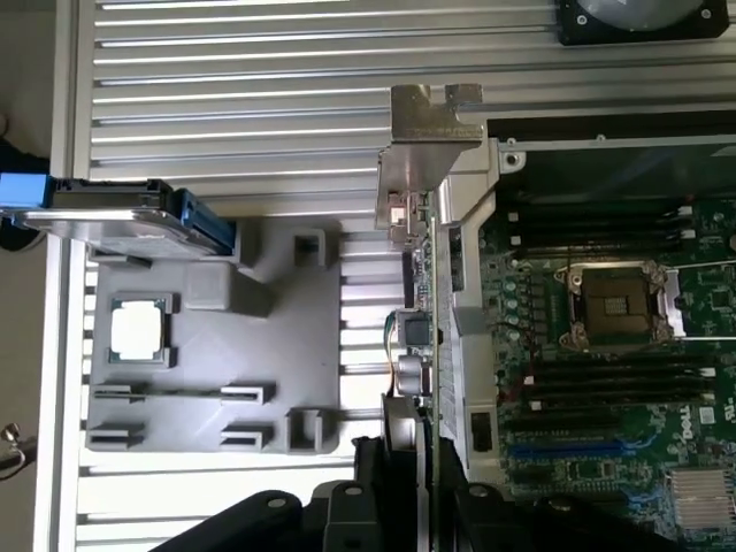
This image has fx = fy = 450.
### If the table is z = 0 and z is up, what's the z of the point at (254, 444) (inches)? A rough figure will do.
1

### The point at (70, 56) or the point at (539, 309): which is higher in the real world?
point at (539, 309)

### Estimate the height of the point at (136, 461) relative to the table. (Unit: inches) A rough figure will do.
0

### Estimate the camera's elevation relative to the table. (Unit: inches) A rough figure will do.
16

